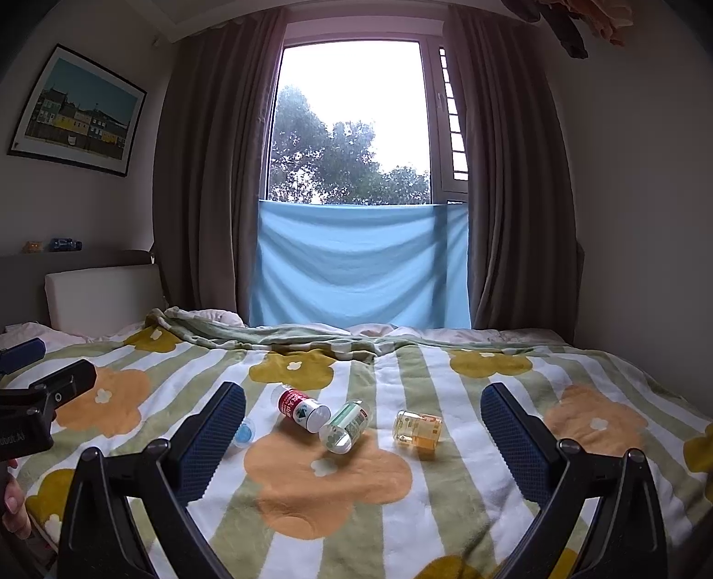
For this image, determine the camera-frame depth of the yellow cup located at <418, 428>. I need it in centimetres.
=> roughly 42.7 centimeters
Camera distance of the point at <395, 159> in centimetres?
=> roughly 132.3 centimeters
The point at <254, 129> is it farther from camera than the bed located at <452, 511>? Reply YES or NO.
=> YES
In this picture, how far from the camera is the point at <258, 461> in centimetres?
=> roughly 38.4 centimeters
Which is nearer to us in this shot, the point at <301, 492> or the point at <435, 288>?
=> the point at <301, 492>
